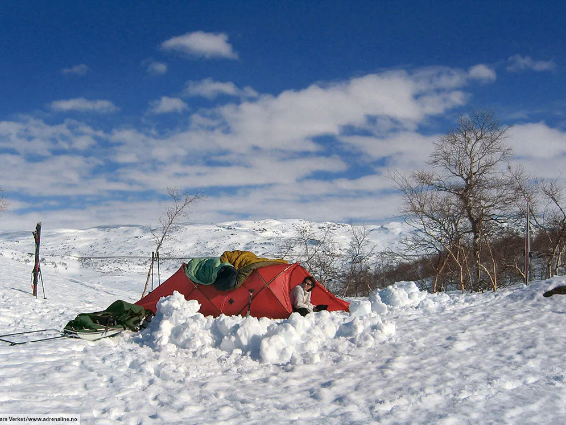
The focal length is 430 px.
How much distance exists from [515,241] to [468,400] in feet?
71.6

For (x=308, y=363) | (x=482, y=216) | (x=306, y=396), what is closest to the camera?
(x=306, y=396)

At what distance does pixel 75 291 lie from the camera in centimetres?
1583

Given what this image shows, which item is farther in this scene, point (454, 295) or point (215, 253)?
point (215, 253)

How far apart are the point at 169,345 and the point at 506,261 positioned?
2082cm

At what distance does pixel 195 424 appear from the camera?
12.8 feet

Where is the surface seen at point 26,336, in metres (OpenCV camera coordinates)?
(-4.26, 2.06, 7.18)

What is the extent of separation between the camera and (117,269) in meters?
31.6

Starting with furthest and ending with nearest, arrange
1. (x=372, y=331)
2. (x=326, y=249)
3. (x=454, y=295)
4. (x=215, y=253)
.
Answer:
(x=215, y=253), (x=326, y=249), (x=454, y=295), (x=372, y=331)

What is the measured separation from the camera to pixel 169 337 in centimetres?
649

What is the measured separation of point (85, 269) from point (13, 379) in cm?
2654

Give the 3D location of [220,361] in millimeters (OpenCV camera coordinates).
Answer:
(-834, 1985, 5749)

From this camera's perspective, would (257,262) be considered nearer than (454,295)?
Yes

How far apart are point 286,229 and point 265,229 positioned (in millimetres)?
5799

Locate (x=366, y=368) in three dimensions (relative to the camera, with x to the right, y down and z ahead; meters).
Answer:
(1.03, 1.92, 5.32)

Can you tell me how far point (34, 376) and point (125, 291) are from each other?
15.8m

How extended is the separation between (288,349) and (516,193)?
15.6 meters

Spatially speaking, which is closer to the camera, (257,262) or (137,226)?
(257,262)

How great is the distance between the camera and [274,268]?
8.83m

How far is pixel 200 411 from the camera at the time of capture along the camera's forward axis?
4187 millimetres

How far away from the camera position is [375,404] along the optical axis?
4233mm

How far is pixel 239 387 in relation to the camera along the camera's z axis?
4873 mm

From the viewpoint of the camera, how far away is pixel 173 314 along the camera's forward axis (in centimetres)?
698
